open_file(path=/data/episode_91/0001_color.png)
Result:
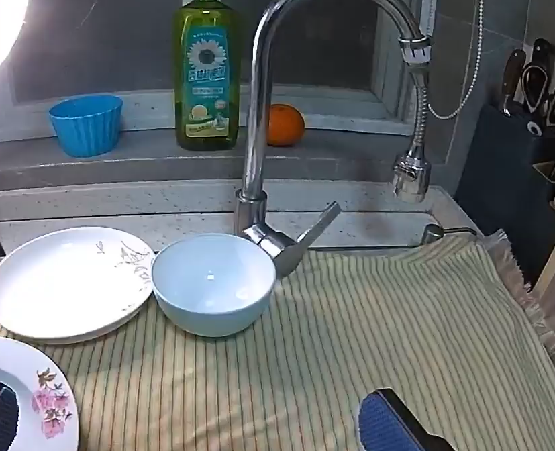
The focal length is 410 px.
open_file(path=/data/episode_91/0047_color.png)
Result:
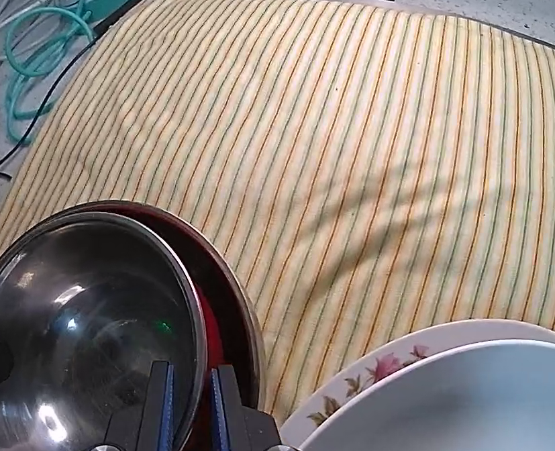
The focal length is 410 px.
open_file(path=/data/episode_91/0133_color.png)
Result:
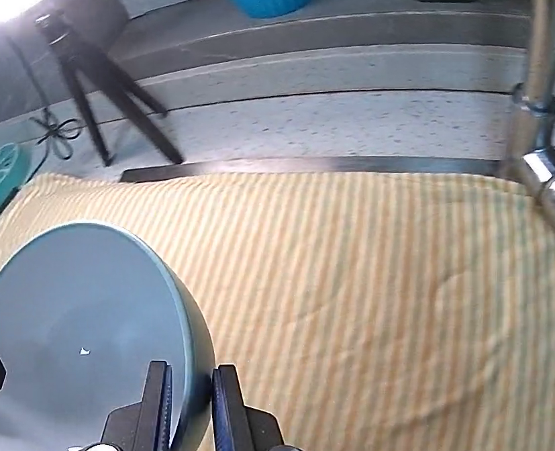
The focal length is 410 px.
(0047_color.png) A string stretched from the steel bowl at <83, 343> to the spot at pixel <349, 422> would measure 4 inches.
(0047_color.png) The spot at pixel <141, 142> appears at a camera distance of 10 inches.
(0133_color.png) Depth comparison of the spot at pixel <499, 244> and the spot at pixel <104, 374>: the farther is the spot at pixel <499, 244>.
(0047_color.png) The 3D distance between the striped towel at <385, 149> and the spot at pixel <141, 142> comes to 6 inches.
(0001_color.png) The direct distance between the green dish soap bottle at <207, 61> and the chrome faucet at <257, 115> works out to 7 inches.
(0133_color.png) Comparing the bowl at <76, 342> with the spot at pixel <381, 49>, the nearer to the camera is the bowl at <76, 342>.
